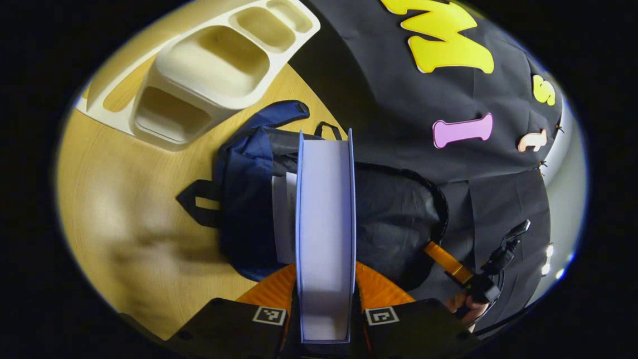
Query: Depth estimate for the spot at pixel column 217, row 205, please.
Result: 20.9cm.
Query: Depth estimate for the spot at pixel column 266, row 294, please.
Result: 8.3cm.
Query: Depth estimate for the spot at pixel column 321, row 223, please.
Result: 11.3cm.
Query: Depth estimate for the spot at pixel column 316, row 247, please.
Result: 10.8cm.
